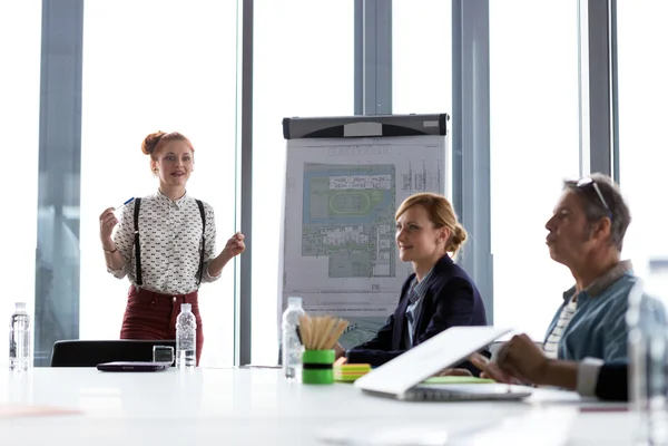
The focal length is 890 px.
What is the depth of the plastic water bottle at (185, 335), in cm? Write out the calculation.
Edge pixels: (185, 303), (185, 367)
Real size ≈ 23.6 cm
Apparent size = 367 − 303 = 64 px
Distance = focal length × real size ÷ apparent size = 890 × 23.6 ÷ 64 = 328.2 cm
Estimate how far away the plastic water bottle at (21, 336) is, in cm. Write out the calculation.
Edge pixels: (20, 302), (20, 370)
Real size ≈ 23.3 cm
Apparent size = 370 − 302 = 68 px
Distance = focal length × real size ÷ apparent size = 890 × 23.3 ÷ 68 = 305.0 cm
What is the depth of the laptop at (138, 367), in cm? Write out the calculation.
Edge pixels: (96, 367), (170, 367)
Real size ≈ 22.5 cm
Apparent size = 170 − 96 = 74 px
Distance = focal length × real size ÷ apparent size = 890 × 22.5 ÷ 74 = 270.6 cm
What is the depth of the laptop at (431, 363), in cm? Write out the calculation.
Edge pixels: (372, 393), (526, 389)
Real size ≈ 30.4 cm
Apparent size = √((526 − 372)² + (393 − 389)²) = 154 px
Distance = focal length × real size ÷ apparent size = 890 × 30.4 ÷ 154 = 175.7 cm
